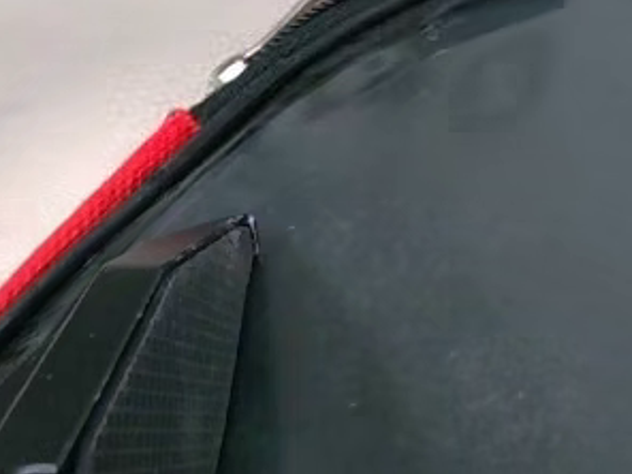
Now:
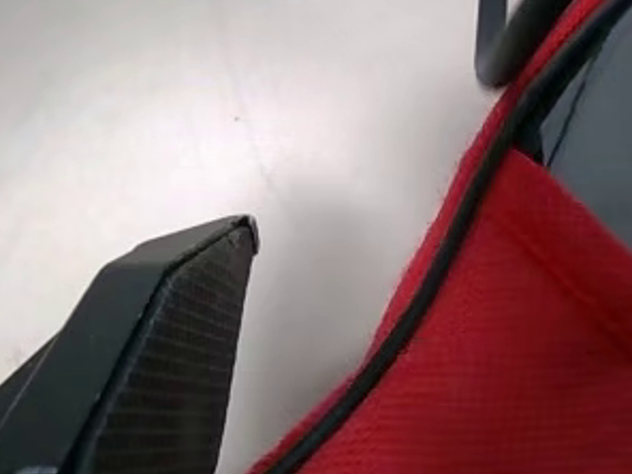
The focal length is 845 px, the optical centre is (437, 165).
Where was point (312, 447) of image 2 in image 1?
on the gripper
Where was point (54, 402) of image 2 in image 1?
on the gripper
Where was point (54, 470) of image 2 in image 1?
on the gripper
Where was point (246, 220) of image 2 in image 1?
on the gripper
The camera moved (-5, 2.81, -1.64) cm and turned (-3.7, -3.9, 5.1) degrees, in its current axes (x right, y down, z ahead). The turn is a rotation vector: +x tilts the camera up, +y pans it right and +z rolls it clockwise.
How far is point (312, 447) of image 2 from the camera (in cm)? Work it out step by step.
Same point in image 1: it moves with the camera, so can't triangulate
Estimated depth ≈ 10.1 cm
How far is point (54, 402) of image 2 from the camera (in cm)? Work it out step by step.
Same point in image 1: it moves with the camera, so can't triangulate
Estimated depth ≈ 6.3 cm
